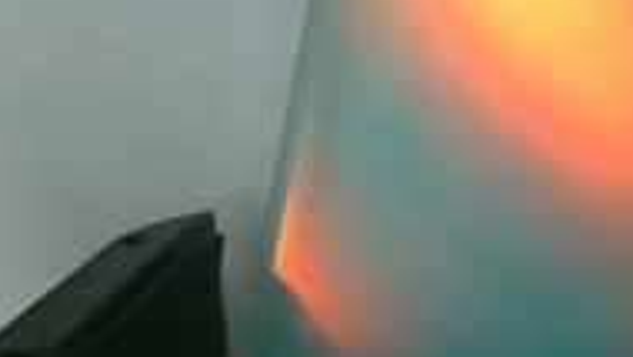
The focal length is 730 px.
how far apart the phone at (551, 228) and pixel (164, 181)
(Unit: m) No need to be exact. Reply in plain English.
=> Taking depth into account, the phone at (551, 228) and pixel (164, 181) are 0.06 m apart.
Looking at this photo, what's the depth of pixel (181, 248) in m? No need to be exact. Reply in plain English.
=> Pixel (181, 248) lies at roughly 0.08 m from the camera.
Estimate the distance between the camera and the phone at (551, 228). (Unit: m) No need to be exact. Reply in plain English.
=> From the viewpoint of this photo, the phone at (551, 228) is 0.10 m away.
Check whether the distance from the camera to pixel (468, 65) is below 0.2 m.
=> Yes
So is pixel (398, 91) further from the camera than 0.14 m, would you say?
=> No
